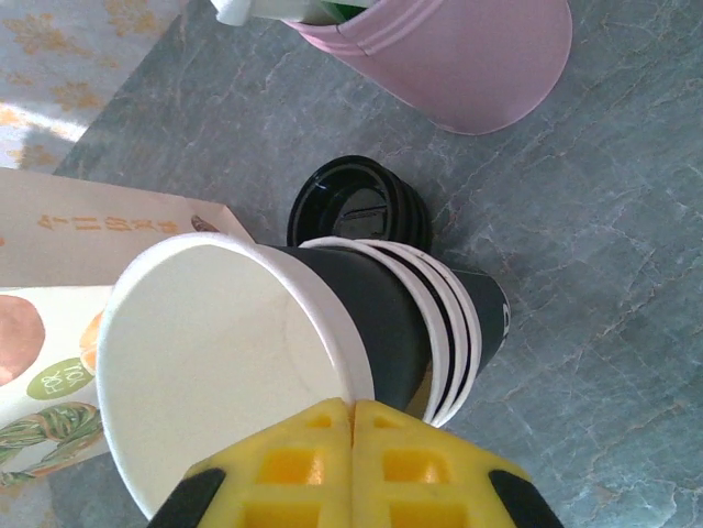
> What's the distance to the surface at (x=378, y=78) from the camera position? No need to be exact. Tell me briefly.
Roughly 202 mm from the viewpoint.
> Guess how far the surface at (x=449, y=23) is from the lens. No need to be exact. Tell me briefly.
164 mm.
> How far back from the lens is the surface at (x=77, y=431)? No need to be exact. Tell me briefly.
About 323 mm.
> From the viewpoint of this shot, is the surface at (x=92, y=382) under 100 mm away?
nope
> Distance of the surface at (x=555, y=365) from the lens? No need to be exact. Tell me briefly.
Maybe 256 mm.
